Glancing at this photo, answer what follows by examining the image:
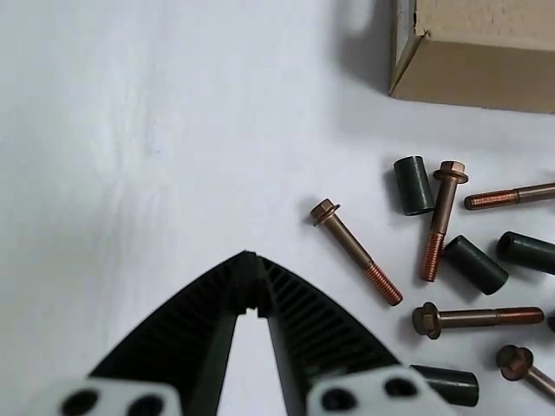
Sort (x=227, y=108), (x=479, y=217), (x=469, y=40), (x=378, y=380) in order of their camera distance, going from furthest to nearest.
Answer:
(x=227, y=108), (x=479, y=217), (x=469, y=40), (x=378, y=380)

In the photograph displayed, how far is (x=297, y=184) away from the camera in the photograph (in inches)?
10.11

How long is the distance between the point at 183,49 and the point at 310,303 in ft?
0.783

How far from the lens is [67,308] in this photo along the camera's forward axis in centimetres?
23.8

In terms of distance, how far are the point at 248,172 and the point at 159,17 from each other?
139 millimetres

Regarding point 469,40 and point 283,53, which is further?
point 283,53

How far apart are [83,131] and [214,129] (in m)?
0.089

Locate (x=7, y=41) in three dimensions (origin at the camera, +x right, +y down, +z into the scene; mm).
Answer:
(-199, -122, 287)

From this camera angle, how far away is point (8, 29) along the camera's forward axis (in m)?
0.289

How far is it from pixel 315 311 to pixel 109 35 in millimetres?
273

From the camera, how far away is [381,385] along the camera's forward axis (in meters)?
0.076

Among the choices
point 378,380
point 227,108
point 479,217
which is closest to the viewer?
point 378,380

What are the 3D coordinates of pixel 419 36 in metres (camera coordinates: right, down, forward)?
(0.076, -0.092, 0.211)

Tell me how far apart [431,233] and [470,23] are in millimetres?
163

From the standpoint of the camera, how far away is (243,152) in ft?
0.863

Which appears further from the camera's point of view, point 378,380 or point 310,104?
point 310,104

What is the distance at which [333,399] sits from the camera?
0.246ft

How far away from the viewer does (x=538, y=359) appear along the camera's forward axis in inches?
8.95

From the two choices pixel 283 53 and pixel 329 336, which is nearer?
pixel 329 336

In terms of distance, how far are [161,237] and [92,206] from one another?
5.1 centimetres

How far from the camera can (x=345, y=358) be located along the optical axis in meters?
0.086

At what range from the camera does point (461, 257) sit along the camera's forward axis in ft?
0.752

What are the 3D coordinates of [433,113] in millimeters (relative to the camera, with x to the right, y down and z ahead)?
(106, -64, 269)
